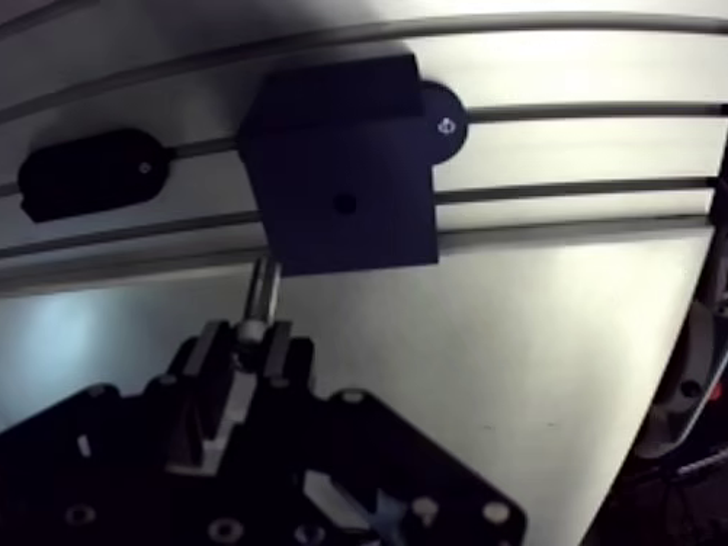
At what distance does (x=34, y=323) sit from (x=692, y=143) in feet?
1.544

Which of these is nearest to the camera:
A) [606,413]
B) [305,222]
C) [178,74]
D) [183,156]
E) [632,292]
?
[305,222]

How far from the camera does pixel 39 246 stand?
1.129ft

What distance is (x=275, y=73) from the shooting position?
0.261m

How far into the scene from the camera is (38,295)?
1.167 ft

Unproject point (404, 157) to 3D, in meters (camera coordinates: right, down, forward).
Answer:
(0.016, -0.045, 0.215)

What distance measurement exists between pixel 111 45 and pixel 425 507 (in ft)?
0.867

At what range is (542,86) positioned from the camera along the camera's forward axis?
0.858 feet

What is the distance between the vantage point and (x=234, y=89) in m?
0.268

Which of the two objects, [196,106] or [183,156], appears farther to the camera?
[183,156]

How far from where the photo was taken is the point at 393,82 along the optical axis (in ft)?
0.758

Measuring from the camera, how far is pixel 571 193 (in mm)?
305

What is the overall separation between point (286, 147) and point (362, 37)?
0.263 feet

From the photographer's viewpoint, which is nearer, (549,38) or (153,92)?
(549,38)

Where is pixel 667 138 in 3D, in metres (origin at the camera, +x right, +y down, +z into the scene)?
(0.172, -0.077, 0.275)

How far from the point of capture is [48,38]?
0.799 feet

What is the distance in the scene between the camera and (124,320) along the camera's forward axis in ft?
1.222

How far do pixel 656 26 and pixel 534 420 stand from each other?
31.8cm

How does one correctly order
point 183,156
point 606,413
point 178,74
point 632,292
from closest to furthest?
point 178,74 < point 183,156 < point 632,292 < point 606,413

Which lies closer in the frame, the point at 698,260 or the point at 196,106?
the point at 196,106

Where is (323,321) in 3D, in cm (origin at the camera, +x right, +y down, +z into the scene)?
(-2.7, 3.2, 36.7)

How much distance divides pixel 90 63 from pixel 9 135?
81 mm

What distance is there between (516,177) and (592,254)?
0.071 m
